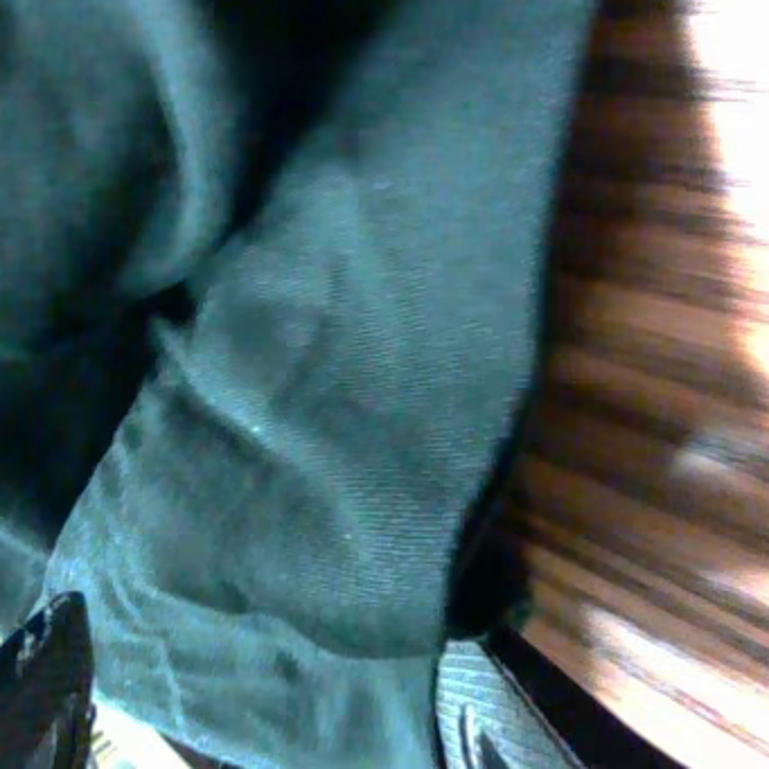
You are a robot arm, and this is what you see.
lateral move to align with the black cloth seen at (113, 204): left: 0.8 inches
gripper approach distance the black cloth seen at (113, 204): 0.8 inches
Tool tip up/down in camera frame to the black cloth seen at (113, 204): up
